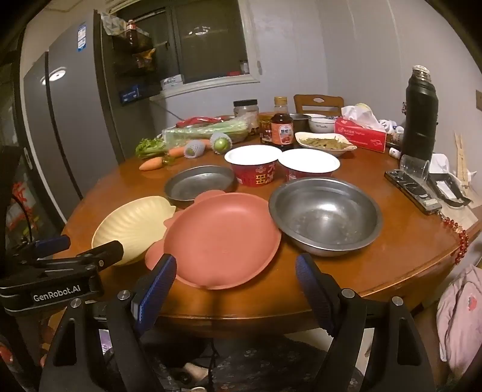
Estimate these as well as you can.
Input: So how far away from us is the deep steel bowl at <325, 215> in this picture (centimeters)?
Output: 24.9 centimeters
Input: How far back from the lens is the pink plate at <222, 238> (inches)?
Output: 9.2 inches
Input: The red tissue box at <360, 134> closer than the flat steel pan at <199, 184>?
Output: nope
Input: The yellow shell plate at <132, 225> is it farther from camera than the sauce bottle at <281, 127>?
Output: nope
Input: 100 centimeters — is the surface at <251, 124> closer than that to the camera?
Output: yep
